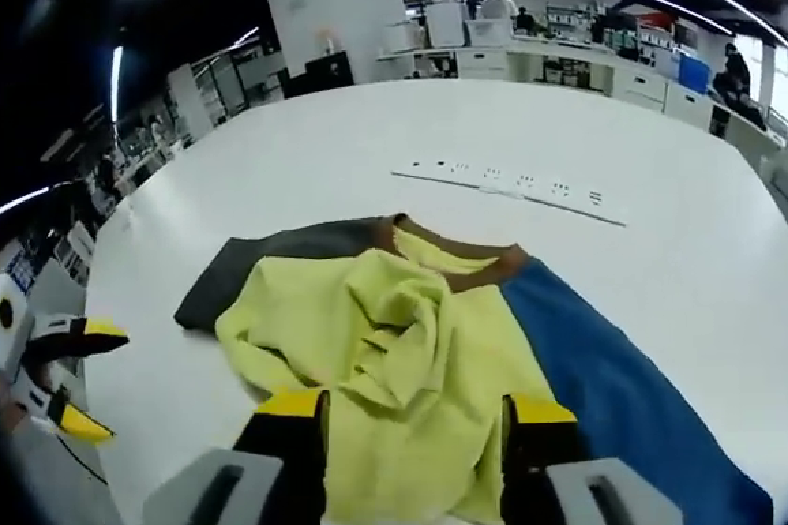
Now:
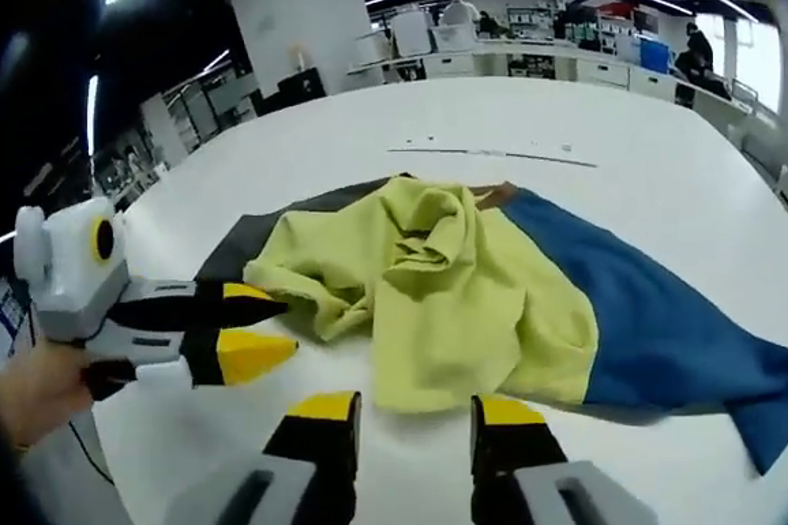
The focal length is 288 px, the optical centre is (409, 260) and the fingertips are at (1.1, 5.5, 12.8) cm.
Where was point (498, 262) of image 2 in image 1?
[468, 391]
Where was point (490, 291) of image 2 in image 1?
[452, 426]
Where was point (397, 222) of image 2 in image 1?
[366, 312]
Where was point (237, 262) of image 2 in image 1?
[215, 305]
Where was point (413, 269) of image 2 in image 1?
[365, 395]
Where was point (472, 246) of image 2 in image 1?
[441, 368]
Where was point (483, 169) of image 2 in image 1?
[493, 219]
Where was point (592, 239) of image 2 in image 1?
[599, 342]
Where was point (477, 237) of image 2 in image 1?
[450, 355]
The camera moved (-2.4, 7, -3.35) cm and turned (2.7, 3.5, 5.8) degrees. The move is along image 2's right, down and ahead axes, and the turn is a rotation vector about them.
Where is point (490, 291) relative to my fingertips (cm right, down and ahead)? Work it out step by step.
Same point in image 1: (452, 426)
Lens distortion: too large to triangulate
Depth by eye ≈ 15.9 cm
Right of the camera = (x - centre x) · depth / focal length = (490 - 409) · 15.9 / 288 = 4.5 cm
Down from the camera = (y - centre y) · depth / focal length = (291 - 260) · 15.9 / 288 = 1.7 cm
From the fingertips = (right, down, depth) - fingertips = (4.5, 1.7, 15.9) - (1.1, 5.5, 12.8) = (3.4, -3.8, 3.1) cm
If I closed now, would that point be between the fingertips? no
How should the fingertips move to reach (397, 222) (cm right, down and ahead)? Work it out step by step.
Same point in image 1: (366, 312)
Lens distortion: small
Corrected for the turn = (366, 312) rotated by (-2.7, -3.5, -5.8) degrees = (354, 332)
Parallax in y = 332 - 222 = 110 px
Pixels from centre = 332 - 260 = 72 px
Depth = (focal length · move down - pixels from centre · move ahead) / parallax = (288 · 7 - 72 · (-3.35)) / 110 = (2016 - (-241.2)) / 110 = 2257.2 / 110 = 20.5 cm
Right of the camera = (x - centre x) · depth / focal length = (397 - 409) · 20.5 / 288 = -0.9 cm
Down from the camera = (y - centre y) · depth / focal length = (222 - 260) · 20.5 / 288 = -2.7 cm
From the fingertips = (right, down, depth) - fingertips = (-0.9, -2.7, 20.5) - (1.1, 5.5, 12.8) = (-2.0, -8.2, 7.7) cm
If I closed now, would that point be between the fingertips? no
